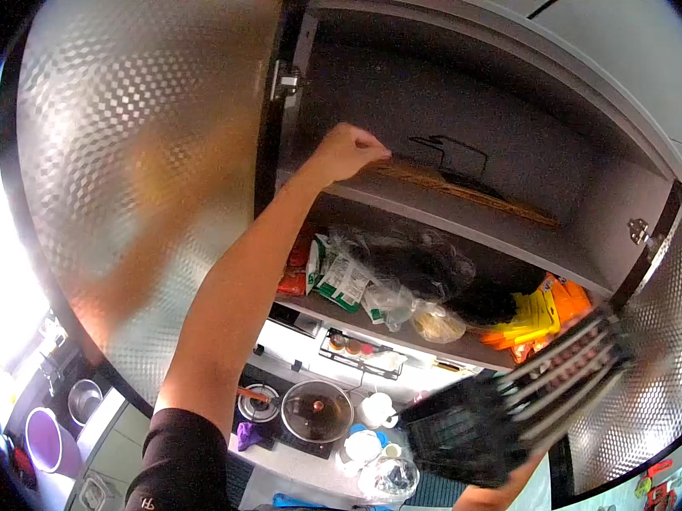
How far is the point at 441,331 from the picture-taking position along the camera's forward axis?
1.703ft

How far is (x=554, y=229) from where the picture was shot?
47.1cm

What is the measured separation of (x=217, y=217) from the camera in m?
0.469

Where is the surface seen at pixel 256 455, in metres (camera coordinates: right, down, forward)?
(-0.425, 0.953, 0.944)

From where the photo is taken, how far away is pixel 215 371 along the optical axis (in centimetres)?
21.5

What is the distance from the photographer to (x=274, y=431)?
1.017m

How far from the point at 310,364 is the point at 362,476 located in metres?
0.669

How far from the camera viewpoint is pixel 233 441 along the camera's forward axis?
949 mm

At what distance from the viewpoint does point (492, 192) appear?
0.484 meters

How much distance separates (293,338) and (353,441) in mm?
760

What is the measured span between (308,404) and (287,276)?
0.897 metres

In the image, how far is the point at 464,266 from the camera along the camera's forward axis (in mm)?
620

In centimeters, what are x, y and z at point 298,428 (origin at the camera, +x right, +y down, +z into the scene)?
(-21.4, 81.5, 103.4)

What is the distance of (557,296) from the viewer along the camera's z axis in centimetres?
47.8

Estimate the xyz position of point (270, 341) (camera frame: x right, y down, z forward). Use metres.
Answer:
(-0.409, 0.494, 1.426)

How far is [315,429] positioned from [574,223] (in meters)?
1.294
